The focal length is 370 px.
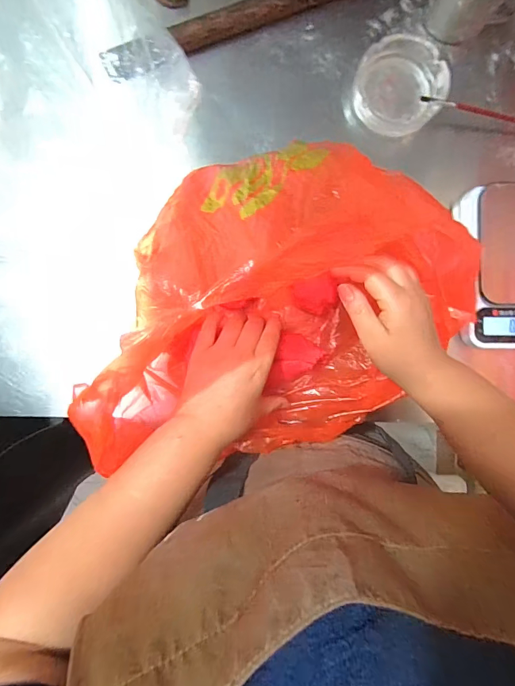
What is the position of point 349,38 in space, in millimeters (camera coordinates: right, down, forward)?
(113, -373, 434)

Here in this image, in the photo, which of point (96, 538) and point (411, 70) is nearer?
point (96, 538)

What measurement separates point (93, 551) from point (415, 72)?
587 millimetres

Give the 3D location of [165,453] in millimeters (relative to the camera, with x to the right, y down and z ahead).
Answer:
(-75, 90, 309)

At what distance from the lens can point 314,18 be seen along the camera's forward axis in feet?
1.407

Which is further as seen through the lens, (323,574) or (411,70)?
(411,70)

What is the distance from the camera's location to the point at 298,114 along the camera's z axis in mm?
441

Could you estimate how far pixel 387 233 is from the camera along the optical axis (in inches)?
10.70

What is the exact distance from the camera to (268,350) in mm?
371

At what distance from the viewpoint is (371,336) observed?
1.062 feet

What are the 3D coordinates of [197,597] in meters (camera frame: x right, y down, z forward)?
(-0.029, 0.123, 0.188)

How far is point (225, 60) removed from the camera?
43.5 cm

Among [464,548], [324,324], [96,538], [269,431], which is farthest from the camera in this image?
[324,324]

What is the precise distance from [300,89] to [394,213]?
276mm

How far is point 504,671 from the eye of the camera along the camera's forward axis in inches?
5.82

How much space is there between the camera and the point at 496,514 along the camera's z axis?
0.711 ft

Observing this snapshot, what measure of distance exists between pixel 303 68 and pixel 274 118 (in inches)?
2.68

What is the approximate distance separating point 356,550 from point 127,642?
0.115 m

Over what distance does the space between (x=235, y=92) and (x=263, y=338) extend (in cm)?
31.2

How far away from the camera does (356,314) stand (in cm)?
32.7

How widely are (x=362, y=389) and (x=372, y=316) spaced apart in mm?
126

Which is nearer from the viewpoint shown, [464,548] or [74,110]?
[464,548]

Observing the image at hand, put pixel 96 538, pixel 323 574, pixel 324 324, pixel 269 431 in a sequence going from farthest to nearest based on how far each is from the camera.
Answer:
pixel 324 324
pixel 269 431
pixel 96 538
pixel 323 574
